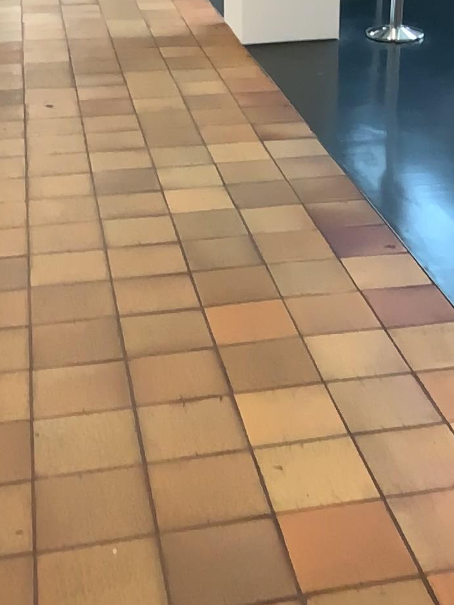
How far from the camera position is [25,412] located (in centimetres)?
264

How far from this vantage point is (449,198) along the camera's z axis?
3.84 meters

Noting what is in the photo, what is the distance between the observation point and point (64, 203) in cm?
384

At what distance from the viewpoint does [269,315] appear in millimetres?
3060

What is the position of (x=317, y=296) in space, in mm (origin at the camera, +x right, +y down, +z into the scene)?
(280, -21, 3176)

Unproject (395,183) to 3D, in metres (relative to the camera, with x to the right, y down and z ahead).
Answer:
(0.66, -0.46, 3.98)

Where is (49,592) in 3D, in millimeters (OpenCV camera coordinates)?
(-344, 566, 2072)

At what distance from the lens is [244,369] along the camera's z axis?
2796 millimetres

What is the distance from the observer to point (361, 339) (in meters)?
2.93

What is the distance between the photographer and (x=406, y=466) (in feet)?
7.89

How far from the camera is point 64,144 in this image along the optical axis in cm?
440

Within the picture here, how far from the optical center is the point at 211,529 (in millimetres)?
2225
